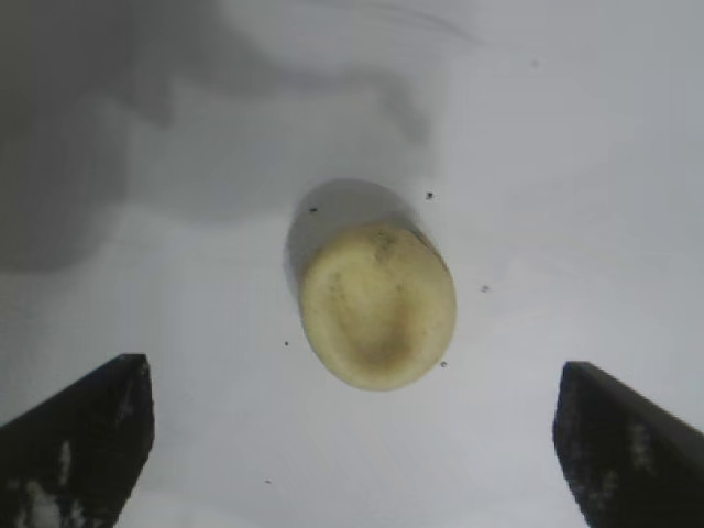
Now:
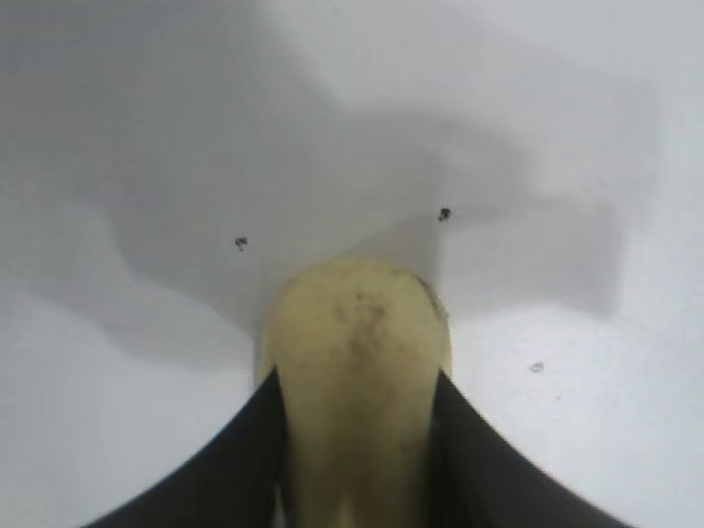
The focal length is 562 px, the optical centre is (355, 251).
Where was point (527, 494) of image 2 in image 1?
on the gripper
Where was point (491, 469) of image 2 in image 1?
on the gripper
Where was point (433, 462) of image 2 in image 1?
on the gripper
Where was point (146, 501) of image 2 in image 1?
on the gripper
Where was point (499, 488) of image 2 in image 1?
on the gripper
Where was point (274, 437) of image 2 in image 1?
on the gripper
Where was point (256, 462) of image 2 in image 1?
on the gripper
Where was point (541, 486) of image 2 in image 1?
on the gripper
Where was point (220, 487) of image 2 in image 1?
on the gripper
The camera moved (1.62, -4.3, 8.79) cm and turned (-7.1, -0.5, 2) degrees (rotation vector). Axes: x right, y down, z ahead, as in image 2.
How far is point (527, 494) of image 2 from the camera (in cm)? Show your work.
In image 1: it moves with the camera, so can't triangulate
Depth by eye ≈ 7.2 cm
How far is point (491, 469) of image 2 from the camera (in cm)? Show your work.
In image 1: it moves with the camera, so can't triangulate
Depth by eye ≈ 7.8 cm
